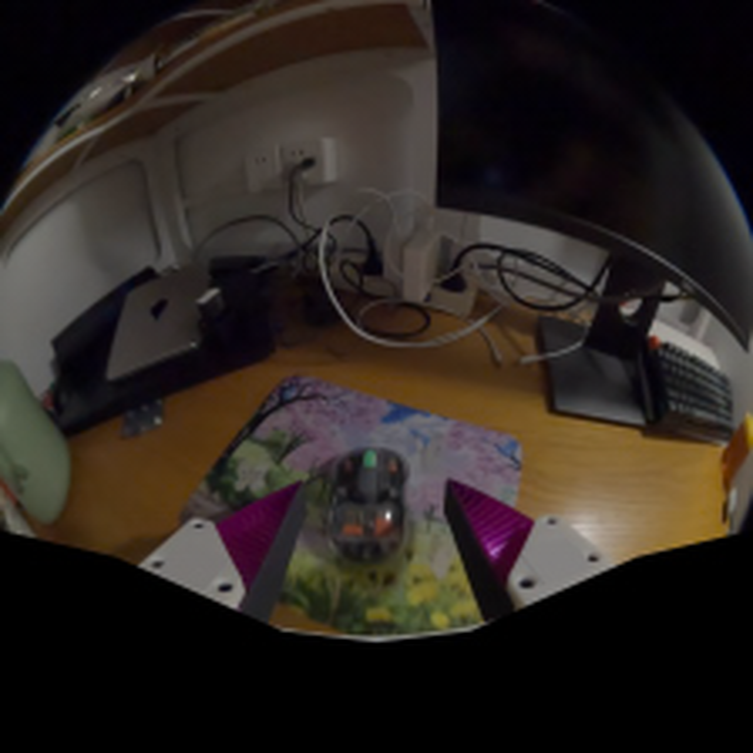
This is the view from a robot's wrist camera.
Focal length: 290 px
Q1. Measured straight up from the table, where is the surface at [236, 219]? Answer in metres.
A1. 0.110 m

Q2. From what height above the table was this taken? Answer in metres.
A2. 0.233 m

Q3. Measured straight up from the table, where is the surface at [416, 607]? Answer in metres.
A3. 0.000 m

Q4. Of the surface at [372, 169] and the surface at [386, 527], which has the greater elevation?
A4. the surface at [372, 169]

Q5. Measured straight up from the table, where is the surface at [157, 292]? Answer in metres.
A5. 0.069 m

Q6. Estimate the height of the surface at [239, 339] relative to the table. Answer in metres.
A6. 0.025 m

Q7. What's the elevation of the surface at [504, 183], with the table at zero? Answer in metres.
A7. 0.212 m

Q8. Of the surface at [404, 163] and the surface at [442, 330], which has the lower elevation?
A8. the surface at [442, 330]

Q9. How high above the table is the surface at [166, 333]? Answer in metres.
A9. 0.051 m

